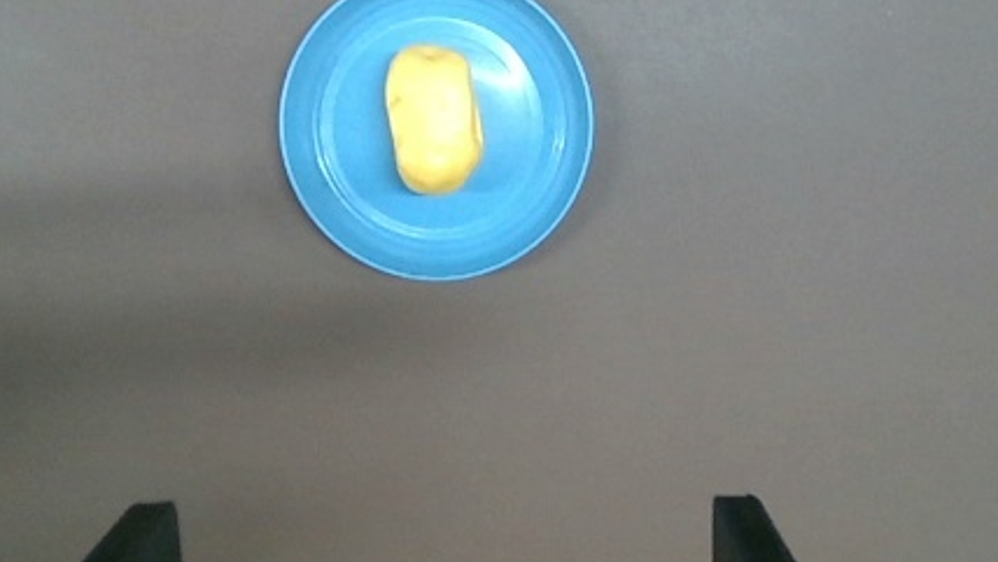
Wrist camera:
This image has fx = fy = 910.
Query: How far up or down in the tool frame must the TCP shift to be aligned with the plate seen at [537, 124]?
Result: up 0.050 m
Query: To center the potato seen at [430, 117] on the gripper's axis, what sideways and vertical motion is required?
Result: left 0.031 m, then up 0.056 m
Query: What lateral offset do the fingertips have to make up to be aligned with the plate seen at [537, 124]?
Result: right 0.035 m
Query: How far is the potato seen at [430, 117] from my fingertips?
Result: ~0.388 m
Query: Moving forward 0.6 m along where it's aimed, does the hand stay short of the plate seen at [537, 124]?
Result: no
